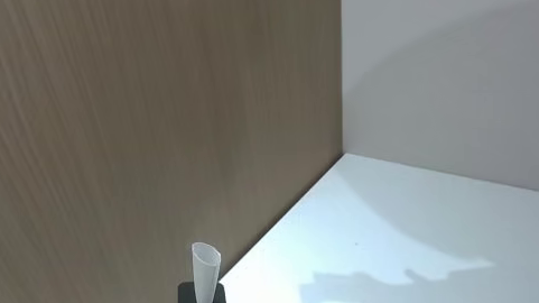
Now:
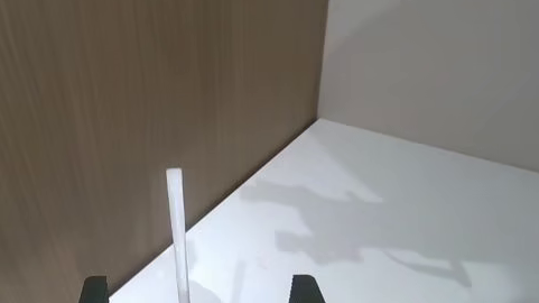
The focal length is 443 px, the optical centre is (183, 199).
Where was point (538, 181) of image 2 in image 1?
out of view
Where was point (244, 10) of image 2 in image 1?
[252, 77]
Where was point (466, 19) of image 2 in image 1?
[479, 55]
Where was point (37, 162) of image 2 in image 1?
[68, 249]
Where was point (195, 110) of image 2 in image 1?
[213, 175]
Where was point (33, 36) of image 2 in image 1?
[55, 148]
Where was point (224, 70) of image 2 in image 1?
[238, 133]
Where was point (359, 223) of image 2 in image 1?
[384, 267]
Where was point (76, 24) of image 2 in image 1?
[93, 128]
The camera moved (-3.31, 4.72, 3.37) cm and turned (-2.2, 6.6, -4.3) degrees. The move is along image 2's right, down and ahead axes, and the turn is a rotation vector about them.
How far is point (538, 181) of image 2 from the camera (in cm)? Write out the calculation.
Match in image 1: out of view, so can't triangulate
Depth ≈ 55.9 cm
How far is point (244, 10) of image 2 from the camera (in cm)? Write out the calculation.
Match in image 1: (252, 77)
Lens distortion: small
Corrected for the turn = (252, 77) rotated by (2.2, -6.6, 4.3) degrees = (210, 64)
Parallax in y = 64 - 10 = 54 px
Pixels from centre = 64 - 199 = -135 px
Depth = (focal length × move down - pixels from centre × move ahead) / parallax = (443 × 4.72 - (-135) × 3.37) / 54 = (2090.96 - (-454.95)) / 54 = 2545.91 / 54 = 47.1 cm
